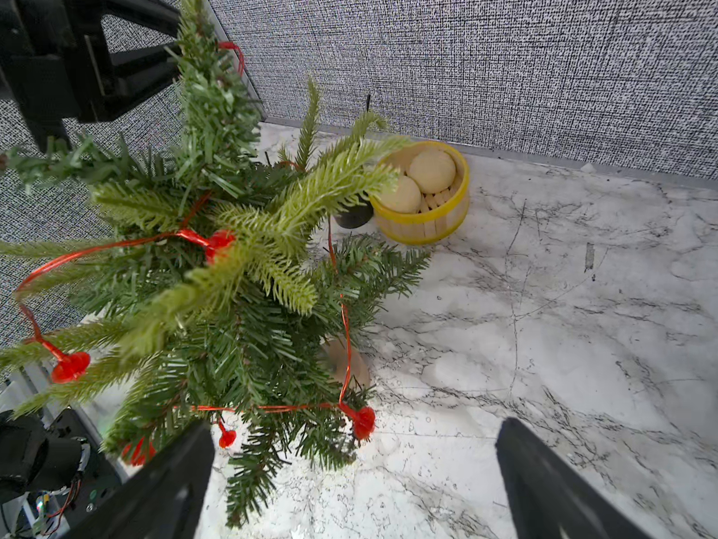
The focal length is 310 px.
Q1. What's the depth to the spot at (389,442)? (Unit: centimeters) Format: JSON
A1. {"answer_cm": 38.5}

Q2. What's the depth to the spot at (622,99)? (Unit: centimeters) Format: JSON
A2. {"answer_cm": 41.3}

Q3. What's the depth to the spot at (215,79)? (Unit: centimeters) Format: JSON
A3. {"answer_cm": 13.0}

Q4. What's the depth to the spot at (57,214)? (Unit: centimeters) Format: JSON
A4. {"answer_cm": 62.8}

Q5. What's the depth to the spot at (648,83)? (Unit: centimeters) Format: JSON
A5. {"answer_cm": 38.6}

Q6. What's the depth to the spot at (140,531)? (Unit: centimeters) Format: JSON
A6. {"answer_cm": 6.1}

